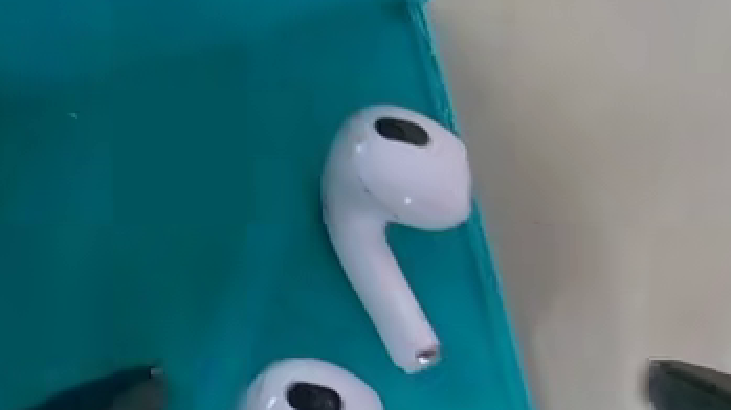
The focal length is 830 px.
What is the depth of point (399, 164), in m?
0.107
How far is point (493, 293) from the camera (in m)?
0.122
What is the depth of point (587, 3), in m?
0.132
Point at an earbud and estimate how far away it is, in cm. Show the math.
Pixel: (396, 168)
Endpoints: (396, 107), (396, 362)
Apparent size = 362 - 107 = 255 px
Real size ≈ 3.4 cm
Distance = focal length · real size / apparent size = 830 · 3.4 / 255 = 11.1 cm
